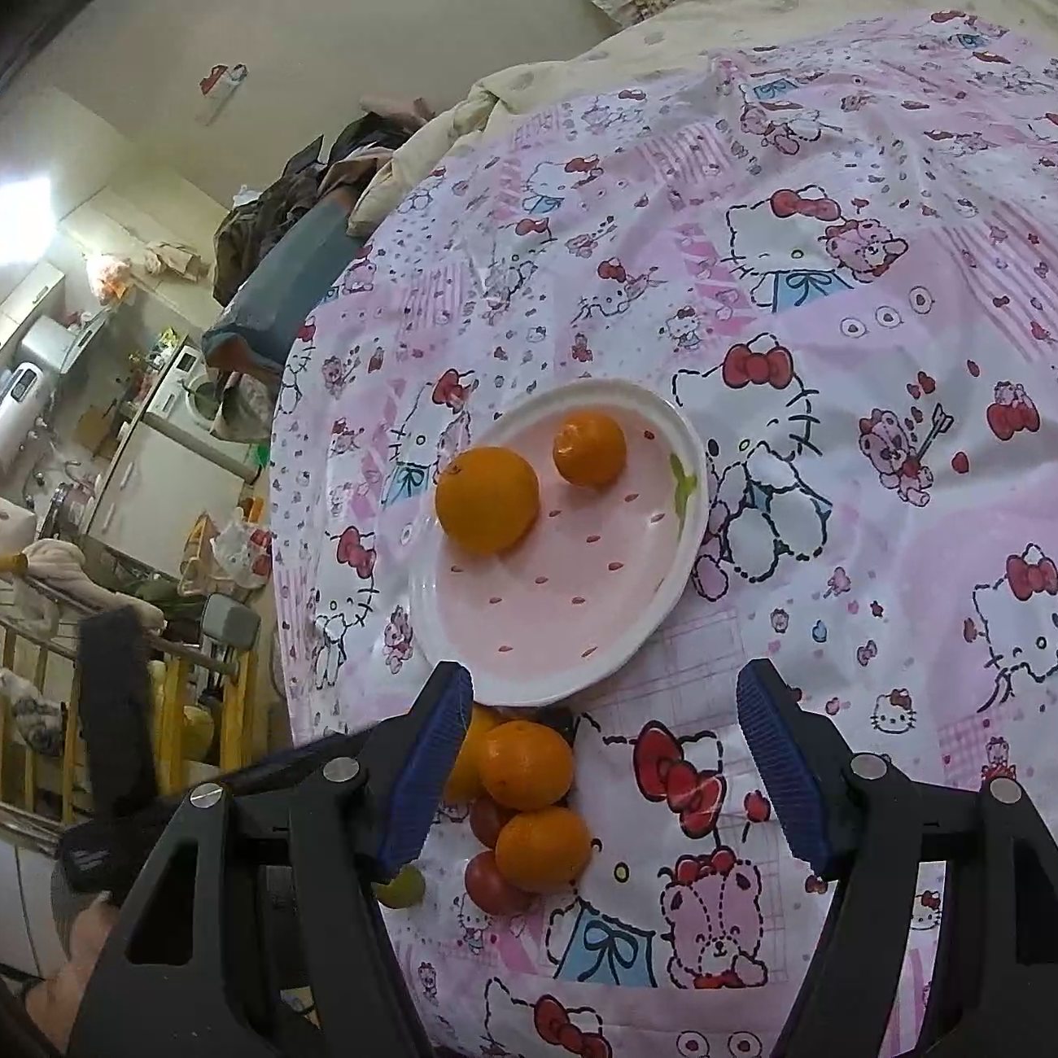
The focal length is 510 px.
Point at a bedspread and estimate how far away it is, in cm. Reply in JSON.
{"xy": [950, 408], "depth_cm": 19.1}
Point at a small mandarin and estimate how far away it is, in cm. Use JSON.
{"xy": [590, 448], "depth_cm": 27.1}
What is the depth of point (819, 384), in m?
0.23
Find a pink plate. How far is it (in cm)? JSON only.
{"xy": [568, 627], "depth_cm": 26.4}
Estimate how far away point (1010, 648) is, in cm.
14.0
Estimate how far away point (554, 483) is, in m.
0.31
